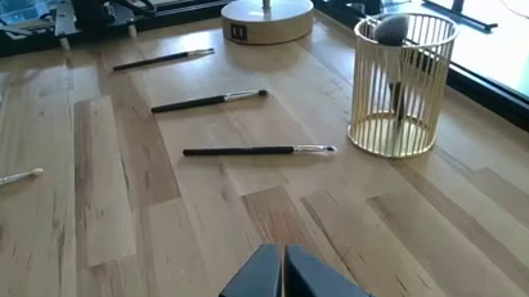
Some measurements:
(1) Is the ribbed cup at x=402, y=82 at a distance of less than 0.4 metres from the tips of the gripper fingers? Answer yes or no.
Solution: yes
